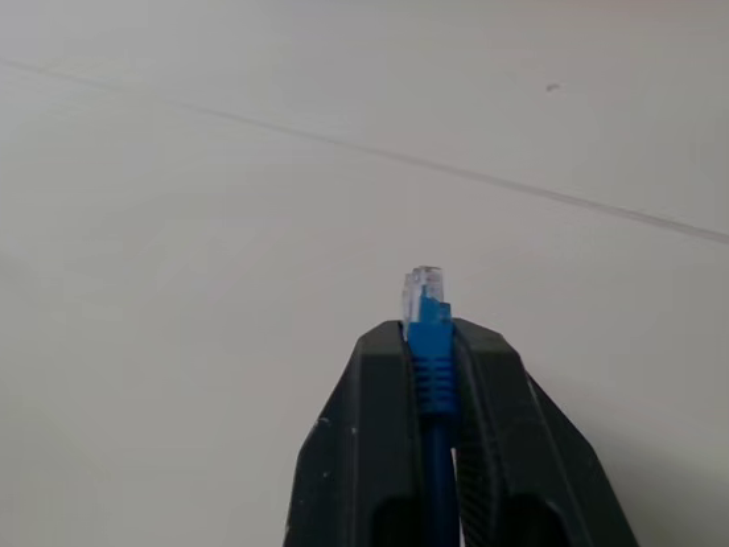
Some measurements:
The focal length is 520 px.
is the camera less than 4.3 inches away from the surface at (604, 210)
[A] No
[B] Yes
[A]
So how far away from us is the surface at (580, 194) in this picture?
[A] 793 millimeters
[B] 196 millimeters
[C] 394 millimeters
[B]
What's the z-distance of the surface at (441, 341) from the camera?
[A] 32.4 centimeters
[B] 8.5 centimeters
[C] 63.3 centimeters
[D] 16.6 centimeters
[B]
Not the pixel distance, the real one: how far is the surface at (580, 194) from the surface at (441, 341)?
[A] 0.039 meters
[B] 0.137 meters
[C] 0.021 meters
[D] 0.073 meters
[B]
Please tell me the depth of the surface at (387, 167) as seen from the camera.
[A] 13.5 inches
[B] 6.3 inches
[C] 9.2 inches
[C]
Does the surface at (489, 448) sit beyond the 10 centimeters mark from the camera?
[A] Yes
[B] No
[B]
